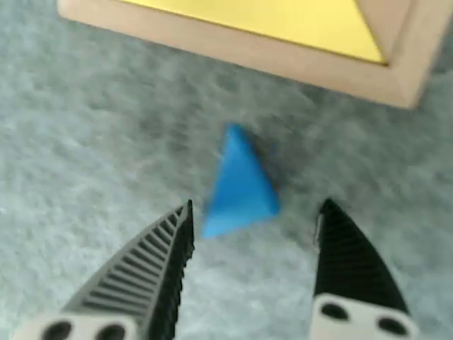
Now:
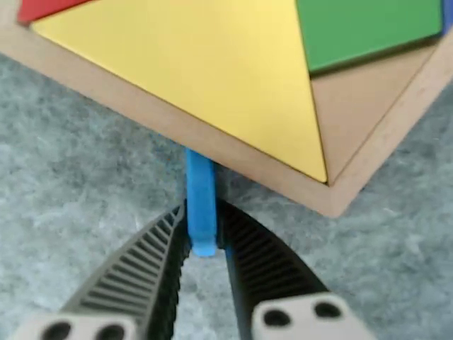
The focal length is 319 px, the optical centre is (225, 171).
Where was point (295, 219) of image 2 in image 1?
[389, 121]
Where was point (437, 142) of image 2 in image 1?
out of view
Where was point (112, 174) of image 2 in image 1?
[185, 116]
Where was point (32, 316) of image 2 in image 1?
hidden
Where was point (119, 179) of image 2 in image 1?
[193, 120]
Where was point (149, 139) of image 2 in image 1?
[210, 70]
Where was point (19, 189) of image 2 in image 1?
[118, 151]
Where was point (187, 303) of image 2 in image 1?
[286, 253]
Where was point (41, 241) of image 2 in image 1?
[141, 199]
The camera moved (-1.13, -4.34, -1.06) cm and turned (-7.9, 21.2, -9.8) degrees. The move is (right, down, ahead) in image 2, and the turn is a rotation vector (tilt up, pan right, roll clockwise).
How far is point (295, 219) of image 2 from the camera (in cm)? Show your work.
In image 1: (389, 121)
Lens distortion: small
Corrected for the turn = (389, 121) rotated by (7.9, -21.2, 9.8) degrees = (270, 100)
Disparity in y = 100 − 219 = -119 px
Pixels from centre = 100 − 171 = -71 px
Depth = (focal length × move down − pixels from centre × move ahead) / disparity = (319 × (-4.34) − (-71) × (-1.06)) / (-119) = (-1384.46 − 75.26) / (-119) = -1459.72 / (-119) = 12.3 cm
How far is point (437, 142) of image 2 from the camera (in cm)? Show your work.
In image 1: out of view, so can't triangulate
Depth by eye ≈ 11.0 cm
